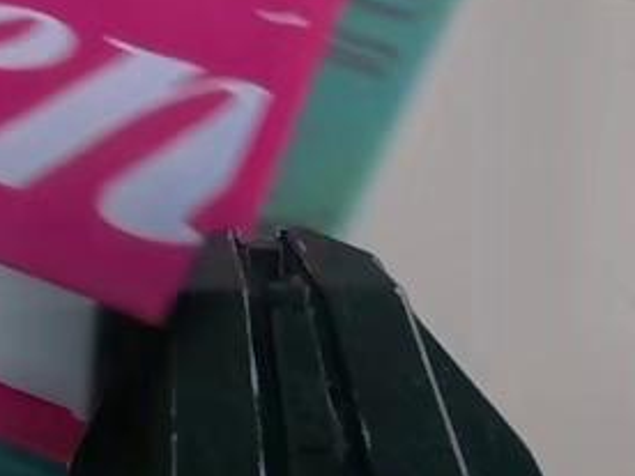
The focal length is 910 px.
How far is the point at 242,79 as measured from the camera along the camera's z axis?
89 mm

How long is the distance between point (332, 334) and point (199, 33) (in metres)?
0.04

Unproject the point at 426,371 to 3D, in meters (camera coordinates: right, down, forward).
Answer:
(0.008, 0.010, 0.071)

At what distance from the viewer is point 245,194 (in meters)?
0.08

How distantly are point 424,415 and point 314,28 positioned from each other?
0.05 meters

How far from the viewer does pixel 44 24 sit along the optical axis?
0.09 metres

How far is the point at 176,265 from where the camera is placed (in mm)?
72

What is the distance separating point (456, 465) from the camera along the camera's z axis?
6.5 centimetres

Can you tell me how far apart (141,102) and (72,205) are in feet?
0.05

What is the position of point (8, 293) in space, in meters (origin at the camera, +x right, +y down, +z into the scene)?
(-0.027, 0.005, 0.078)

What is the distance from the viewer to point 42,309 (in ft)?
0.26

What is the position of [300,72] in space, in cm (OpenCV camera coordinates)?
(-0.2, -1.7, 9.2)

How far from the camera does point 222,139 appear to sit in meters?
0.08

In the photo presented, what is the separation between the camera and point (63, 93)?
0.270 feet

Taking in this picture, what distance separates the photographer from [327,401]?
0.221 feet
